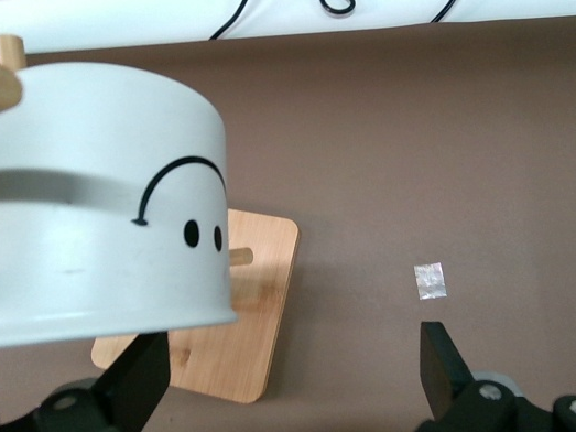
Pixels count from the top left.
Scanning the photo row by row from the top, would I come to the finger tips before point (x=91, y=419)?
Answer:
Yes
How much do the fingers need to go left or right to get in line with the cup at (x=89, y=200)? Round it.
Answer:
Left by 2 in
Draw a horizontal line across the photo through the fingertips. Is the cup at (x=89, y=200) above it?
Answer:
Yes
